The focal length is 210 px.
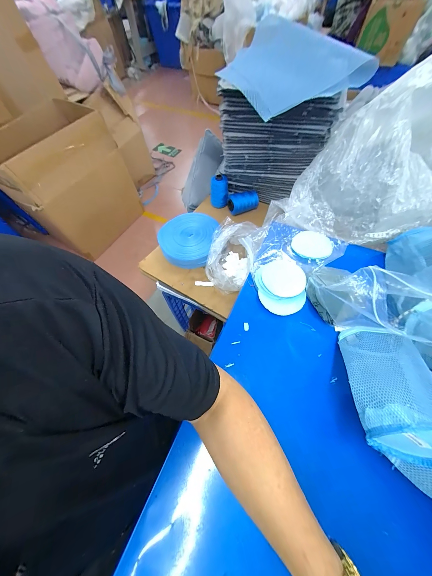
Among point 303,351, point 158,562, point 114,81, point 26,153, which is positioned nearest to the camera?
point 158,562

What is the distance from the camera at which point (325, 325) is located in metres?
0.46

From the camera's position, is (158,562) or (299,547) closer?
(299,547)

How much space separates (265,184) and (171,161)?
1.88 metres

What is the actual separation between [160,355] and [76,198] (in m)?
1.51

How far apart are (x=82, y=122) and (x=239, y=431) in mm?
1587

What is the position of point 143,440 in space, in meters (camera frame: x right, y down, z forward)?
(-0.127, 0.265, 0.358)

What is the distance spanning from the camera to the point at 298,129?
566mm

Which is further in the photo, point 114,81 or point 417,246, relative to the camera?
point 114,81

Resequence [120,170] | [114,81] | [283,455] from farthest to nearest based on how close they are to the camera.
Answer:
1. [114,81]
2. [120,170]
3. [283,455]

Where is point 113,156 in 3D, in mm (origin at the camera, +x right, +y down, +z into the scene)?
(-664, -852, 1330)

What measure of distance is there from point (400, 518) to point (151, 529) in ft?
1.28

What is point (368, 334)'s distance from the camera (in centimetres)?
40.0

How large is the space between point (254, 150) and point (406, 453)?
781 mm

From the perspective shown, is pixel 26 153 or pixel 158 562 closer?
pixel 158 562

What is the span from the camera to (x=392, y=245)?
0.51 meters

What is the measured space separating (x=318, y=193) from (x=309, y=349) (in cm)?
45.1

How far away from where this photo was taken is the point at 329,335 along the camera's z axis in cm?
45.6

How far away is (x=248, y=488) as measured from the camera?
227mm

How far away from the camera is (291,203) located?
623 millimetres

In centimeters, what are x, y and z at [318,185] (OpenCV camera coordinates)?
(29.4, -29.4, 59.0)

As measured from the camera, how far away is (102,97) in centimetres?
157.8

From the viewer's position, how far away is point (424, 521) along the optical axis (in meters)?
0.32
